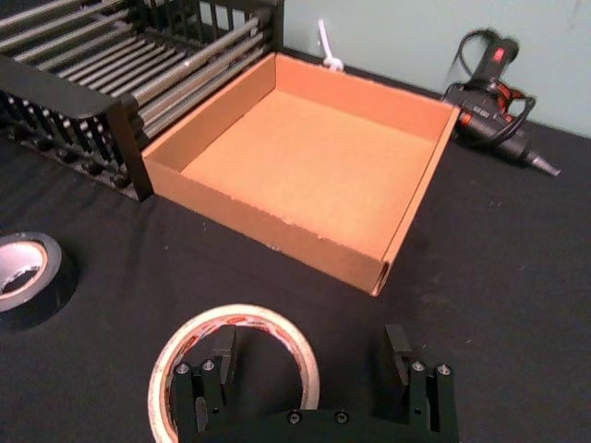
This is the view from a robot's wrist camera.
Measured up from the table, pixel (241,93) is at 2.8 centimetres.
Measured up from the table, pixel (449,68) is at 2.7 centimetres.
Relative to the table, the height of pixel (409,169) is 0.0 centimetres.
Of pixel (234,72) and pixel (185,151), pixel (234,72) is higher.
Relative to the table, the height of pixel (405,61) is 2.1 centimetres.
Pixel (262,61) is 4.2 centimetres above the table.
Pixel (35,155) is 0.0 centimetres above the table.
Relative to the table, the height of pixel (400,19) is 6.3 centimetres.
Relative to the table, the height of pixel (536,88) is 2.8 centimetres.
